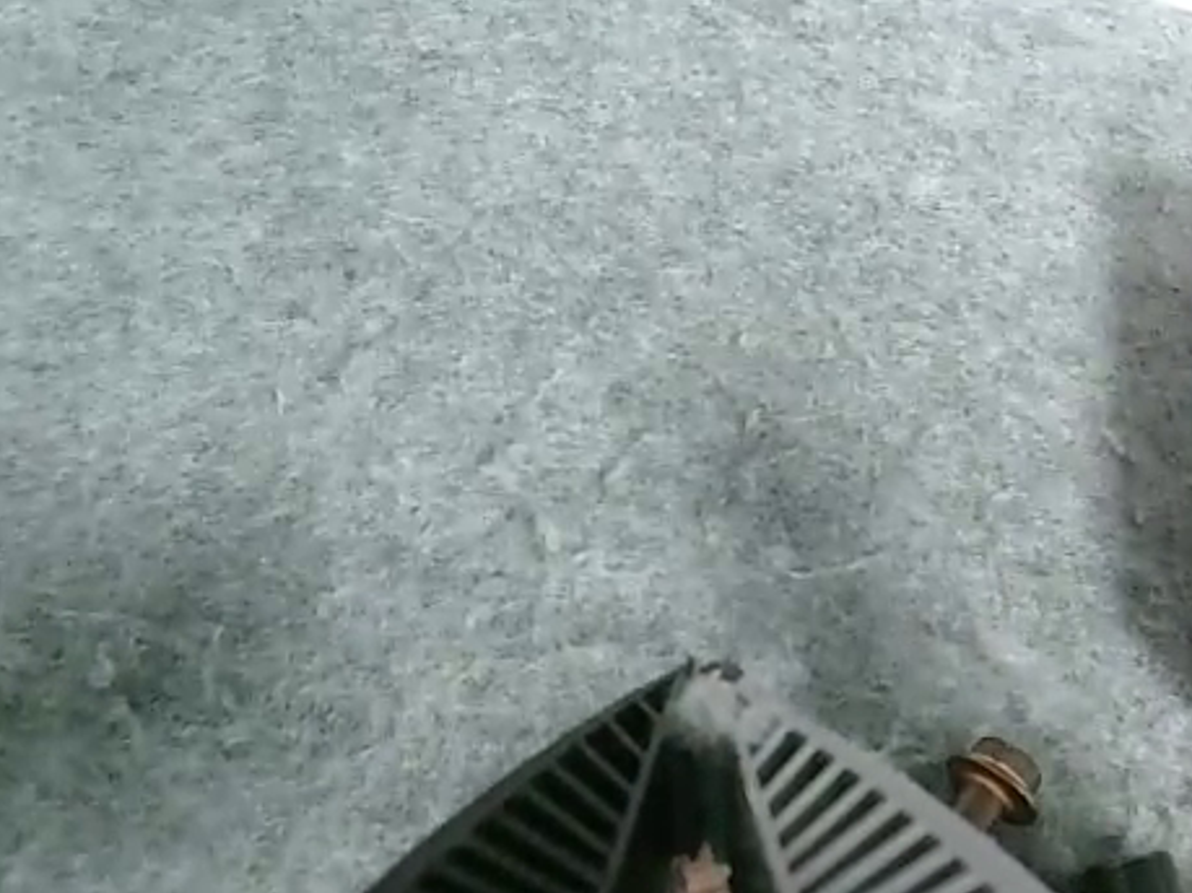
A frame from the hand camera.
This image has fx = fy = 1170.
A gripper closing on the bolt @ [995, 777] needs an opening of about 18 mm.
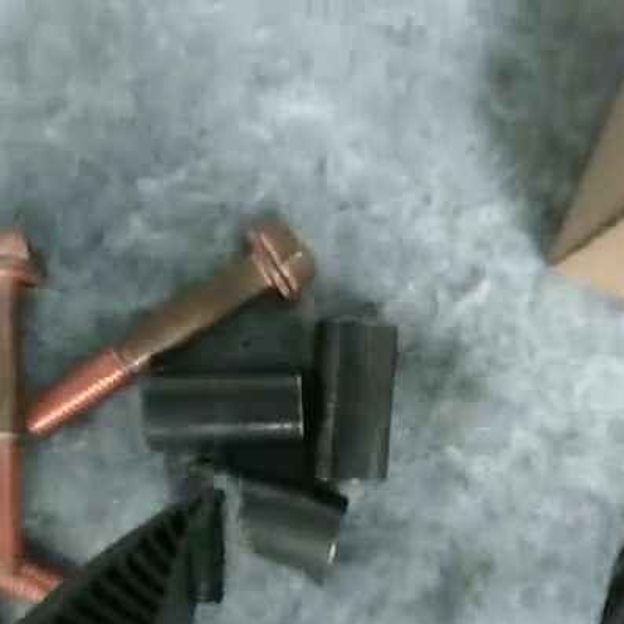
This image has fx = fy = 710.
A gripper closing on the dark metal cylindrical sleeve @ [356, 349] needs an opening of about 15 mm.
